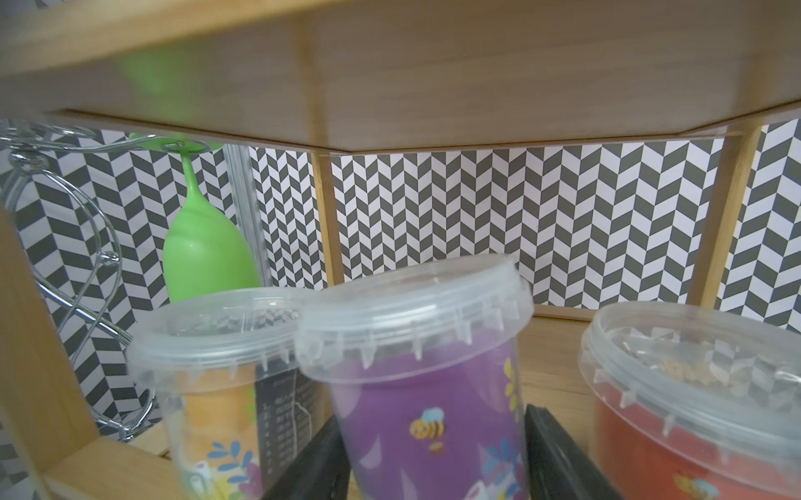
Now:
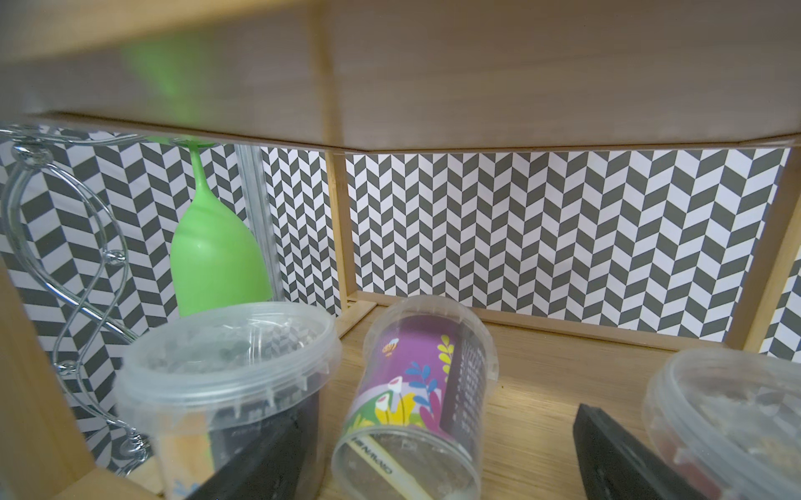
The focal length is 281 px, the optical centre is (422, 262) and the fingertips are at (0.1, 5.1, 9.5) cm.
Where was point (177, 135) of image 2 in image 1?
[172, 136]
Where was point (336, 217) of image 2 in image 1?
[323, 219]
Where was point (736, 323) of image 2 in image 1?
[690, 297]
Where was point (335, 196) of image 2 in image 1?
[321, 197]
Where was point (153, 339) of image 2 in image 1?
[157, 318]
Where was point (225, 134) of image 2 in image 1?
[216, 133]
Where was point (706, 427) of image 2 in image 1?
[620, 353]
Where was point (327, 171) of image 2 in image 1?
[314, 174]
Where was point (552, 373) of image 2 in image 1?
[524, 348]
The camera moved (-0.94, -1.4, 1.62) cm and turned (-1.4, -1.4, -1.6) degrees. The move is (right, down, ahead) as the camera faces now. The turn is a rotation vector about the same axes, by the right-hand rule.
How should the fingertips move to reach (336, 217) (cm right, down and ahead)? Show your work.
Match in image 1: (323, 219)
Lens distortion: small
With the camera's turn undone = (323, 219) rotated by (1.4, 1.4, 1.6) degrees = (332, 210)
Parallax in y = 210 - 217 = -7 px, too small to triangulate
Depth ~ 26.7 cm
Right of the camera ~ -8.2 cm
Down from the camera ~ -4.0 cm
From the fingertips = (right, down, depth) - fingertips = (-8.2, -4.0, 26.7) - (0.1, 5.1, 9.5) = (-8.3, -9.1, 17.2) cm
Would the fingertips close on that exact spot? no
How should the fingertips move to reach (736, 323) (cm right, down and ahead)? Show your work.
Match in image 1: (690, 297)
Lens distortion: small
With the camera's turn undone = (690, 297) rotated by (1.4, 1.4, 1.6) degrees = (702, 299)
Parallax in x = 702 - 736 = -34 px
Pixels from centre = 702 - 422 = 280 px
Depth = (focal length * move right - pixels from centre * move ahead) / parallax = (281 * (-0.94) - 280 * 1.62) / (-34) = (-264.14 - 453.6) / (-34) = -717.74 / (-34) = 21.1 cm
Right of the camera ~ 23.7 cm
Down from the camera ~ 4.3 cm
From the fingertips = (right, down, depth) - fingertips = (23.7, 4.3, 21.1) - (0.1, 5.1, 9.5) = (23.6, -0.8, 11.6) cm
Would the fingertips close on that exact spot? no
